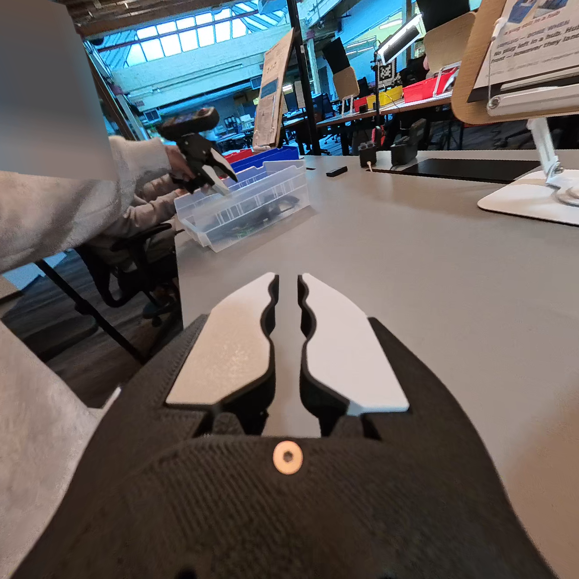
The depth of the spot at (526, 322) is 21 centimeters.
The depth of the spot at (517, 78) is 28 centimeters.
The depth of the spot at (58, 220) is 39 centimeters.
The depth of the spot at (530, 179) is 40 centimeters.
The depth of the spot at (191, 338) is 8 centimeters.
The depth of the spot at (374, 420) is 6 centimeters.
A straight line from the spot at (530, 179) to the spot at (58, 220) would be 77 centimeters long.
